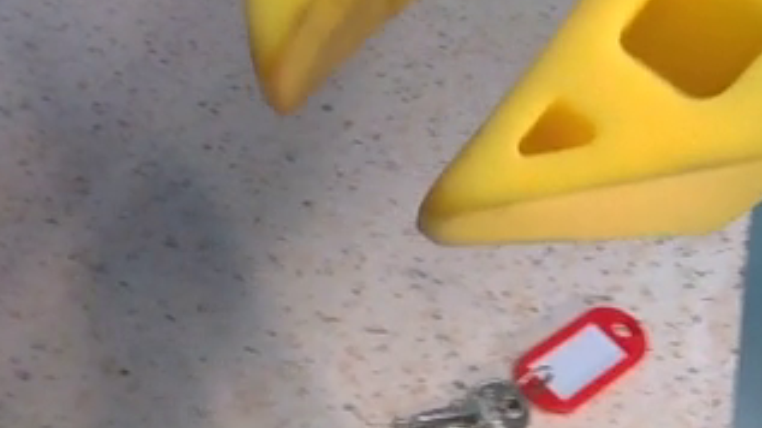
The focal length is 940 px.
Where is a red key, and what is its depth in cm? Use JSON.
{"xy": [580, 361], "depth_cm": 27.8}
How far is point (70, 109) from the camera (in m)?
0.32
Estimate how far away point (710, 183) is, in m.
0.08
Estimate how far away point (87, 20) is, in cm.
34.7
